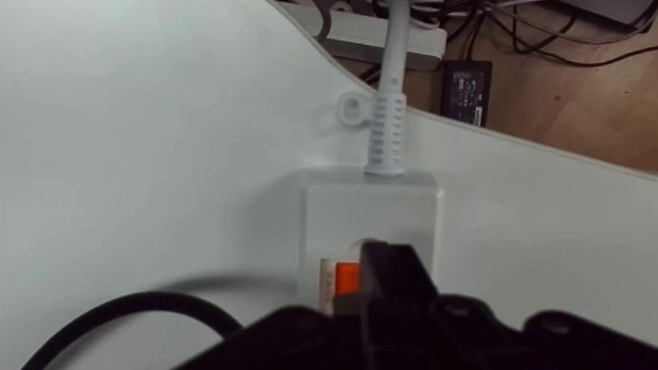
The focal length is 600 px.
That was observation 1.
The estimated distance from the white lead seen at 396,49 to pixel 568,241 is 10.5 cm.
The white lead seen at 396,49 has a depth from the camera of 22.9 cm.
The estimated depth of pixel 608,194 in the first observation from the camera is 24.8 cm.
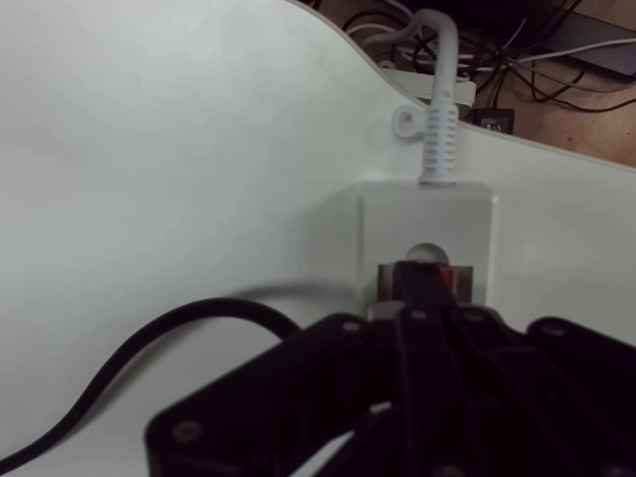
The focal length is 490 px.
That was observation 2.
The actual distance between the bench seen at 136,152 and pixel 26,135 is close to 4.9 cm.
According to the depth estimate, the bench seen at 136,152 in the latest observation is 21.2 cm from the camera.
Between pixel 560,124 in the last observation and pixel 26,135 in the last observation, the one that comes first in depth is pixel 26,135 in the last observation.
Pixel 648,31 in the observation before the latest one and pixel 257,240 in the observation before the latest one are 93.4 cm apart.
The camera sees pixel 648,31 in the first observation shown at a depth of 97.8 cm.
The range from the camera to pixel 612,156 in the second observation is 90.0 cm.
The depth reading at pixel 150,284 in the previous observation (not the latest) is 24.8 cm.
